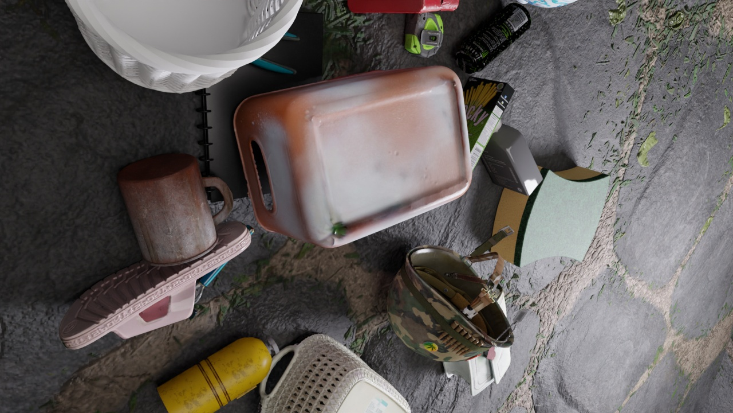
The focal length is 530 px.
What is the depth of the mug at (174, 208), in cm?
61.4
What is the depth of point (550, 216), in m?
1.03
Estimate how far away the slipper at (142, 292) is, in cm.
63.5
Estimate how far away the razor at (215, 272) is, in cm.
70.6
